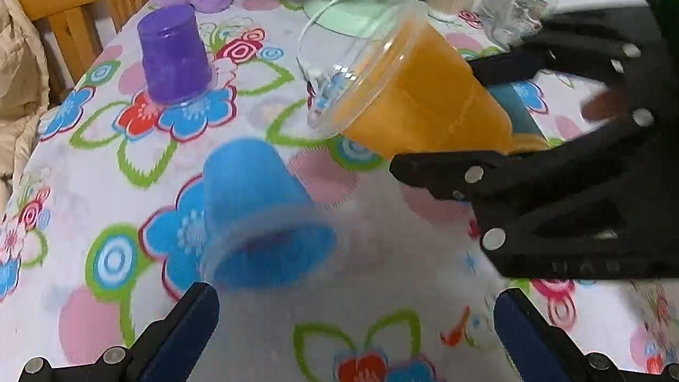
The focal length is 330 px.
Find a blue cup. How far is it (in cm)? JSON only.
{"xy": [249, 182], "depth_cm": 15.8}
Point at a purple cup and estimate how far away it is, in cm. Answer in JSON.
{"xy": [177, 72], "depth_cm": 24.4}
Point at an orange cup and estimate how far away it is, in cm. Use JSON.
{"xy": [402, 92], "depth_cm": 12.0}
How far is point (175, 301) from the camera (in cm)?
17.5
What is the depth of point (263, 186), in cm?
15.6
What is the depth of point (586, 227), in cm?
7.5
